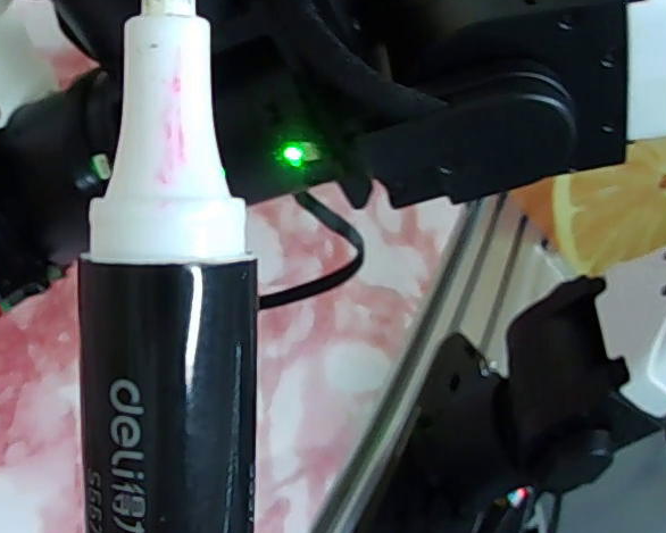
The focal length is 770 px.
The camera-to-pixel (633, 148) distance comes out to 62 centimetres.
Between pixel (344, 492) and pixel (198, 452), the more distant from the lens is pixel (344, 492).
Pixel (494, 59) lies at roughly 18 centimetres from the camera.
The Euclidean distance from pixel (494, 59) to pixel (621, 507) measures 50 centimetres.
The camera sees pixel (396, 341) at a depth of 48 centimetres.
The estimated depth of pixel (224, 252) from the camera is 6 centimetres.
